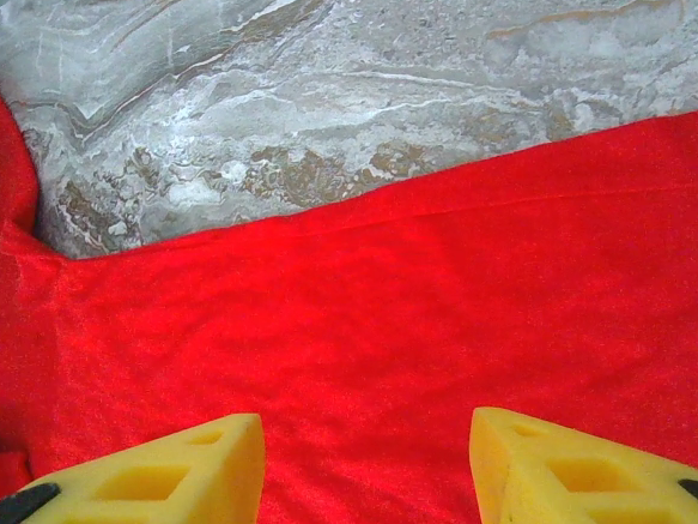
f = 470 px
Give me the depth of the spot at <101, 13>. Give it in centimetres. About 31 centimetres.
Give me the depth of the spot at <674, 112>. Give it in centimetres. About 16 centimetres.
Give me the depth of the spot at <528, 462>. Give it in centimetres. About 7 centimetres.
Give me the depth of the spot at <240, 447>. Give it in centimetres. About 8 centimetres.
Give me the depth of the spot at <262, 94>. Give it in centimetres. About 24 centimetres.
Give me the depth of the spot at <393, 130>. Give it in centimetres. About 21 centimetres.
